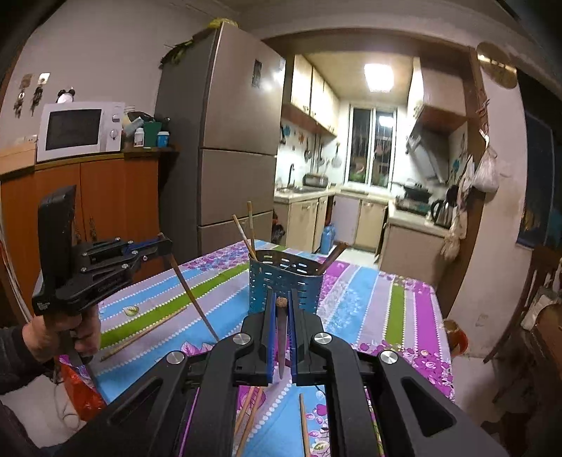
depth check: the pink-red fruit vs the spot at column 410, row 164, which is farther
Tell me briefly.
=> I can't see the pink-red fruit here.
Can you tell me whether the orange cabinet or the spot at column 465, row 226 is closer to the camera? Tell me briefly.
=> the orange cabinet
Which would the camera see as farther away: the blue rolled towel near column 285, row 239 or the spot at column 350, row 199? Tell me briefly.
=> No blue rolled towel in view, so I can't say.
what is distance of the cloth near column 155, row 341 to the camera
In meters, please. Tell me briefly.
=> 0.32 m or so.
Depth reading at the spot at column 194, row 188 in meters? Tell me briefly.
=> I'd say 0.89 m.
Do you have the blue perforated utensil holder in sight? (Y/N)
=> Y
